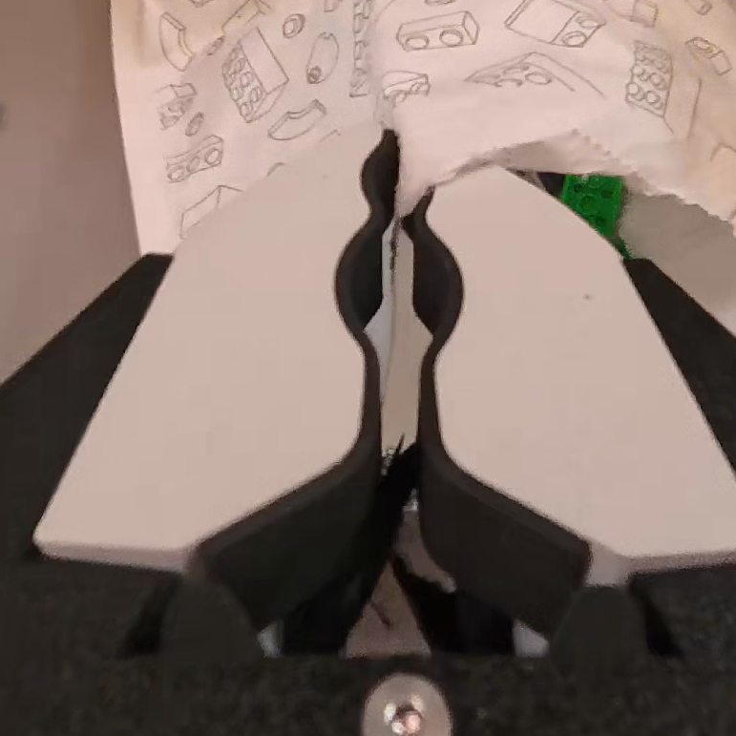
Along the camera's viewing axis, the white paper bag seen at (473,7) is 0.138 m out.
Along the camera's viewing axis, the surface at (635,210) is 0.199 m out.
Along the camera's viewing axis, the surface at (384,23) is 0.142 m out.
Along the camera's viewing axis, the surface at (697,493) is 0.072 m out.
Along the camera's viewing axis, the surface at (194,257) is 0.096 m out.
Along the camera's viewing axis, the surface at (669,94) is 0.135 m out.
